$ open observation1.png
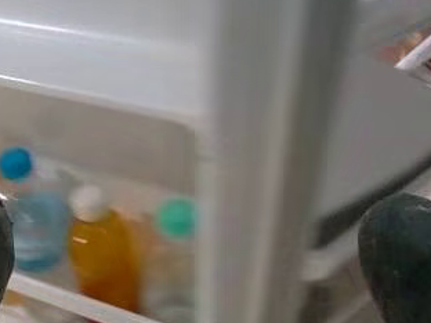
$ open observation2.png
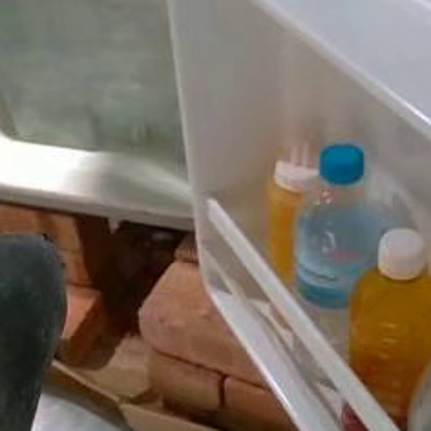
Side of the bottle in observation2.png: right.
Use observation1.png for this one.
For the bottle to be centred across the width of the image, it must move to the right.
